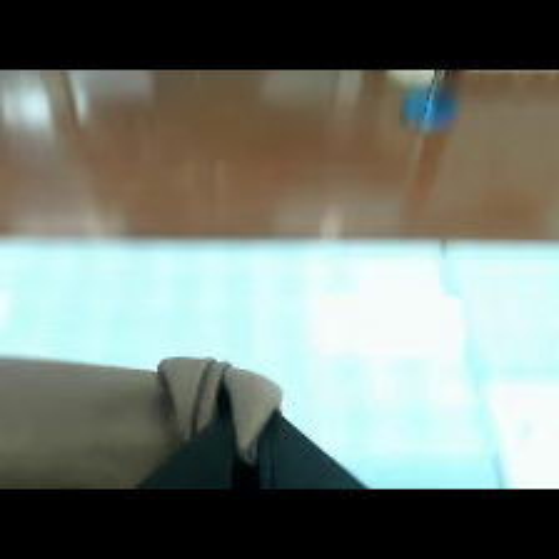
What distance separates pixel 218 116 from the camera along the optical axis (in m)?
1.113

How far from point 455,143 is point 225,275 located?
1.735 ft

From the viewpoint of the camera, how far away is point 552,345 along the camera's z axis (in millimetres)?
801

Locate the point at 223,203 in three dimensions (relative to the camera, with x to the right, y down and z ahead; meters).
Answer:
(-0.033, -0.182, 0.971)

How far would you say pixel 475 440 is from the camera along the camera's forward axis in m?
0.712

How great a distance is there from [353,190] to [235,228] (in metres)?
0.220

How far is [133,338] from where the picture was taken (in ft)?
2.655

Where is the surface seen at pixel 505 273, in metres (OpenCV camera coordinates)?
(0.403, -0.057, 0.880)

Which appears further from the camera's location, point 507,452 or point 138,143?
point 138,143

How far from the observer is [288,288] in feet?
2.827

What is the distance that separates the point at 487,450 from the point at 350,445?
16.9 centimetres

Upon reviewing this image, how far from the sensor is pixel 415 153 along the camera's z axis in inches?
41.30

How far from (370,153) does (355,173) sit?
0.065m

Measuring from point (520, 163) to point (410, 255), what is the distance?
32.2cm

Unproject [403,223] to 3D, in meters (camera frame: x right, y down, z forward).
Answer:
(0.264, -0.144, 0.941)

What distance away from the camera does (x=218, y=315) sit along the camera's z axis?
0.833m

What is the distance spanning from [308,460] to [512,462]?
646 mm

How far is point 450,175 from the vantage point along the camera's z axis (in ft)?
3.323

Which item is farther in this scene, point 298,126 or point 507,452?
point 298,126

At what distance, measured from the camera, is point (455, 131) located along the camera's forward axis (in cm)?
109.2
